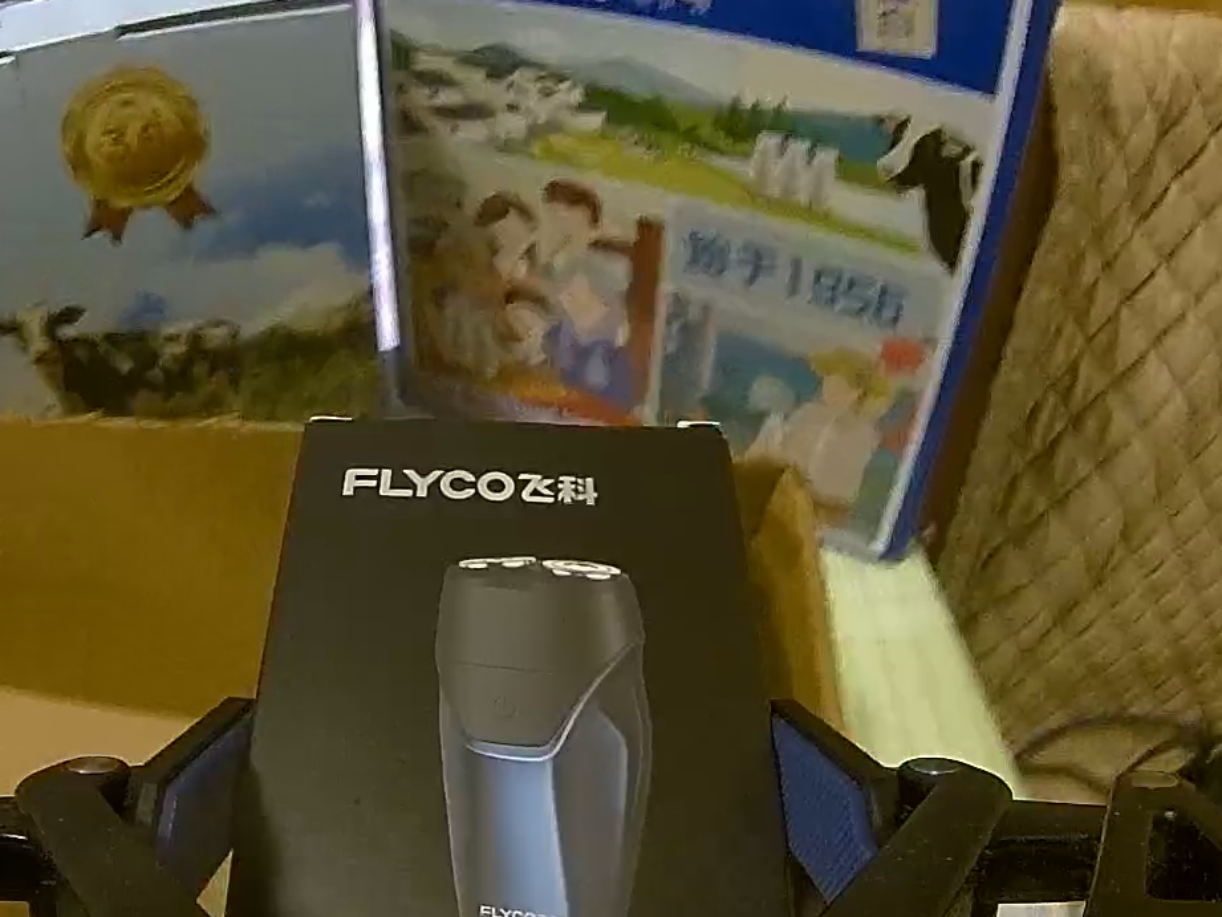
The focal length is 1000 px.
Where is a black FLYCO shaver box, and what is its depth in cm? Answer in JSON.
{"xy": [512, 762], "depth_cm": 11.4}
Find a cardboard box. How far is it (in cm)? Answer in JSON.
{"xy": [85, 186], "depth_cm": 27.6}
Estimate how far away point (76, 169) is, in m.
0.272
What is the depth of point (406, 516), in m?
0.143
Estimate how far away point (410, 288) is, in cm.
39.0
